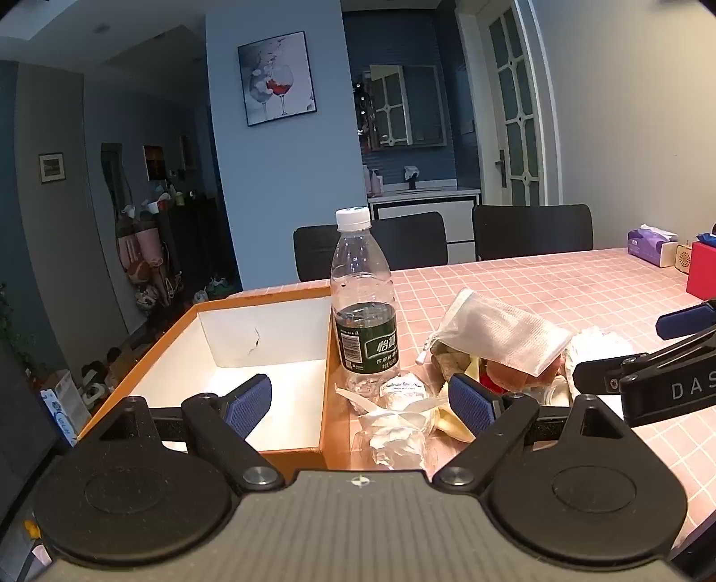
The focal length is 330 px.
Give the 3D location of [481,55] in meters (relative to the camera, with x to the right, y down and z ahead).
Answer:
(0.793, -1.612, 1.652)

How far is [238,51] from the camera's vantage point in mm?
1564

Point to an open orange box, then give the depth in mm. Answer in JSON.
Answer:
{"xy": [264, 358], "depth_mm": 477}

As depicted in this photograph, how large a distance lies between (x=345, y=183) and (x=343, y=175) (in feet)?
0.162

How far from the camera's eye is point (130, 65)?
1.845 meters

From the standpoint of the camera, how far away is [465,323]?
1.269ft

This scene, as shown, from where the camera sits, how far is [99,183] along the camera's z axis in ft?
6.310

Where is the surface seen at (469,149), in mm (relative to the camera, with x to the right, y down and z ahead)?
(776, -1076, 2120)

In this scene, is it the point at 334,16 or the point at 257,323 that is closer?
the point at 257,323

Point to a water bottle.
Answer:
(364, 305)

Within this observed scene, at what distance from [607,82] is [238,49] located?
79.18 inches

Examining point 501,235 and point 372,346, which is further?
point 501,235

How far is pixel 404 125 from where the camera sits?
7.744 ft

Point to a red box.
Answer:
[701, 268]

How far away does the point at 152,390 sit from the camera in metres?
0.301

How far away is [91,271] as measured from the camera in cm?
182.7

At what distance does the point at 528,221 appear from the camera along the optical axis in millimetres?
898

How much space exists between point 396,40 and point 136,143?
2.518 m

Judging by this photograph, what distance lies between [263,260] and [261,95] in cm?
108.3

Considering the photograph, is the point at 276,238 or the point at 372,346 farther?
the point at 276,238
